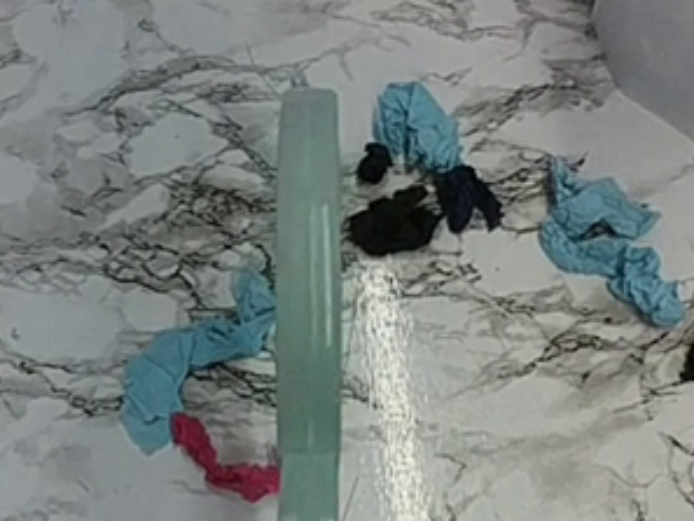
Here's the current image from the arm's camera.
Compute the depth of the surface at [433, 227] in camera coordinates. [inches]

17.1 inches.

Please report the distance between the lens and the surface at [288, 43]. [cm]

48.6 centimeters.

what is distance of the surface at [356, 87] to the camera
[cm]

47.5 centimeters.

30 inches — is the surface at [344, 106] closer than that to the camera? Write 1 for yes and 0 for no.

1

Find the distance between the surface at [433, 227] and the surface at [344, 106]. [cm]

9.5 centimeters.

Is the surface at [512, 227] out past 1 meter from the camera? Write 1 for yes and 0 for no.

0

